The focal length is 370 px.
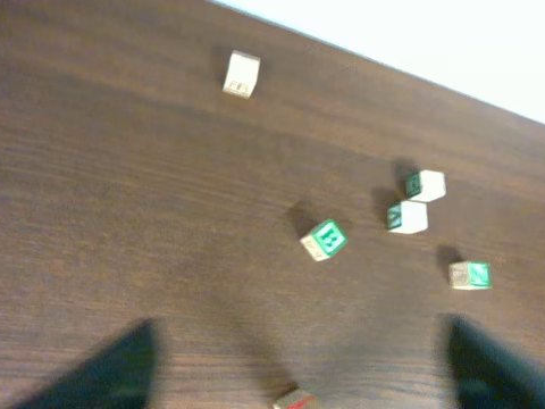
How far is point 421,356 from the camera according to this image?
1.312ft

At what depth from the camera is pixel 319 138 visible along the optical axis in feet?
1.436

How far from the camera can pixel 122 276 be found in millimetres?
339

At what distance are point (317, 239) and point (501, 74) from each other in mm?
371

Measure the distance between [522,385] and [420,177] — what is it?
1.307ft

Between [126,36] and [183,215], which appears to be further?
[126,36]

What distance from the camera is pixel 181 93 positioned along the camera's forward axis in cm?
40.2

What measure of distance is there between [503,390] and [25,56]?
44.5cm

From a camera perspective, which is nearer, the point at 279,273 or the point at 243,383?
the point at 243,383

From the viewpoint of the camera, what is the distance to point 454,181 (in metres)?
0.482

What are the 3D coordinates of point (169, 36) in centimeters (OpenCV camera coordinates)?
(-11.2, -18.4, 41.5)

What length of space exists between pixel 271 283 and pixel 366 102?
26.4cm

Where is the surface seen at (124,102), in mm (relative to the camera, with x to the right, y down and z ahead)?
(-147, -102, 382)

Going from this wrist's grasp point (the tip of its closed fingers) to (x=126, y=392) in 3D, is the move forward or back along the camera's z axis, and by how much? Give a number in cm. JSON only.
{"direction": "back", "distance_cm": 1.7}

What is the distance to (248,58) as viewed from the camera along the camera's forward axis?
0.399 meters

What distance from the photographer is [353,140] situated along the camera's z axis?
451mm

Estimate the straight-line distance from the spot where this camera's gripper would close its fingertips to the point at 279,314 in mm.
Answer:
284

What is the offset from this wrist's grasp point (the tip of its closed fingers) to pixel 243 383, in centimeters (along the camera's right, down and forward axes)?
(-3.3, 13.1, 24.8)

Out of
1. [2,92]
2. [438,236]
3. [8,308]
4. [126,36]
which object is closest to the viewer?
[8,308]

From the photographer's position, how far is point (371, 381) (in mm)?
377

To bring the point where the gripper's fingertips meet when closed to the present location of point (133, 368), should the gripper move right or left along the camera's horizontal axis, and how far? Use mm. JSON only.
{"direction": "left", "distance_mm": 36}

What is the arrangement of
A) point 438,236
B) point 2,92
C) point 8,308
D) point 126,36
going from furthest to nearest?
point 438,236 → point 126,36 → point 2,92 → point 8,308

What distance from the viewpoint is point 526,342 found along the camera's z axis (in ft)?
1.465

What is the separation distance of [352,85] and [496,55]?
7.65 inches

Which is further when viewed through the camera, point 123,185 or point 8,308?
point 123,185

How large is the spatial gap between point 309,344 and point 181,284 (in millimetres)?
140

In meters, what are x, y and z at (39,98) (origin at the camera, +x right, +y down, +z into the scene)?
(-0.216, -0.099, 0.360)
